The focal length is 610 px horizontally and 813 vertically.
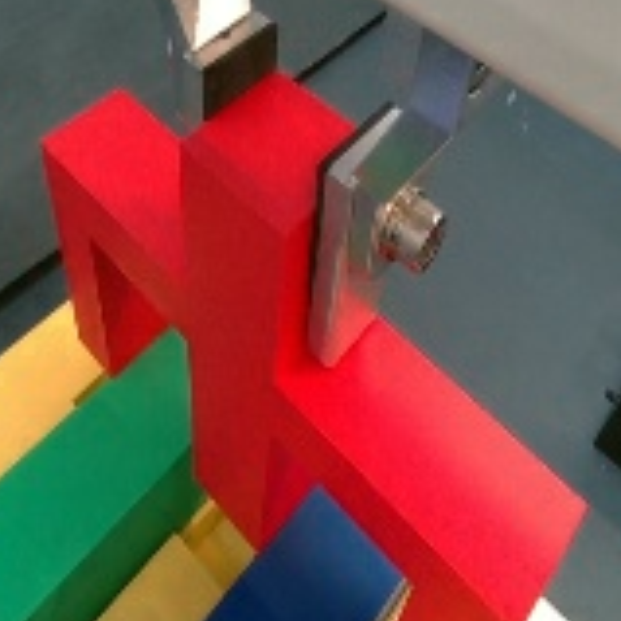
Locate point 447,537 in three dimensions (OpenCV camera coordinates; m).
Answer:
(0.028, 0.035, 0.125)

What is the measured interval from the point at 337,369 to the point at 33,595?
105 mm

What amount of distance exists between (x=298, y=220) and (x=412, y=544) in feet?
0.18

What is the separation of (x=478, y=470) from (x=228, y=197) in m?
0.07

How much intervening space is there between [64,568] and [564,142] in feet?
1.41

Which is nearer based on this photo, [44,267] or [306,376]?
[306,376]

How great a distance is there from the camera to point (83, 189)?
0.549 ft

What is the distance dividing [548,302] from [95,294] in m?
0.29

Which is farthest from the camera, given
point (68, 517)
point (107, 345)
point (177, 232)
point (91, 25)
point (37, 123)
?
point (91, 25)

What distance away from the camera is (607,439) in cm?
32.7

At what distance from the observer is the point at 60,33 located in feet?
1.16

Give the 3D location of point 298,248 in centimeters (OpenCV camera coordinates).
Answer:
(-0.3, -0.9, 12.2)

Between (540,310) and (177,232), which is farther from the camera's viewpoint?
(540,310)

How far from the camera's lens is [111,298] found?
0.658 ft

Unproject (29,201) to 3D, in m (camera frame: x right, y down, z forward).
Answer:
(-0.159, -0.047, 0.337)

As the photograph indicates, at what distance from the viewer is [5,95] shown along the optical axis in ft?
1.09

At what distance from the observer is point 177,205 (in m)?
0.17

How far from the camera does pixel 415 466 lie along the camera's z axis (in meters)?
0.13

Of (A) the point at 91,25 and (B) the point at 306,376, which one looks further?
(A) the point at 91,25

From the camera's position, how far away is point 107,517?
0.607ft

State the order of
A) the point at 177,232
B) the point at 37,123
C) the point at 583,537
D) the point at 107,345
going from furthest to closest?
the point at 37,123 > the point at 583,537 > the point at 107,345 > the point at 177,232

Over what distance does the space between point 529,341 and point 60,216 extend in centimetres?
27.7

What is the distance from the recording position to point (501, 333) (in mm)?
369
